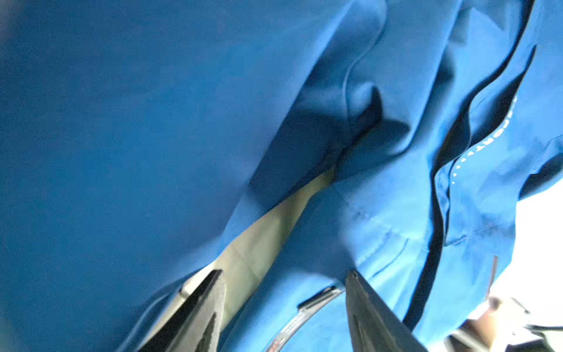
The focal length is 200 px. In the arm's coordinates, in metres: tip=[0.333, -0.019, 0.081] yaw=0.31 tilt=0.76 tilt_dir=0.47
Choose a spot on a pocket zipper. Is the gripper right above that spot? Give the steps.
Pocket zipper: pixel (308, 308)
Going straight down, the gripper lands at: (236, 236)
Error right in the image ≈ 0.012 m
Error up in the image ≈ -0.024 m
Image right, in the arm's axes = (cos(yaw), sin(yaw)) = (cos(0.31), sin(0.31)) = (0.952, 0.305)
Image up, in the arm's axes = (-sin(yaw), cos(yaw)) = (-0.305, 0.952)
Move = error right × image right + error up × image up = 0.012 × (0.952, 0.305) + (-0.024) × (-0.305, 0.952) = (0.019, -0.019) m
Goal = tip + move = (0.333, -0.019) + (0.019, -0.019) = (0.352, -0.038) m
Distance to move = √(0.019² + (-0.019)²) = 0.027 m
Lined up (within 0.02 m)? 0.027 ≥ 0.02, so no
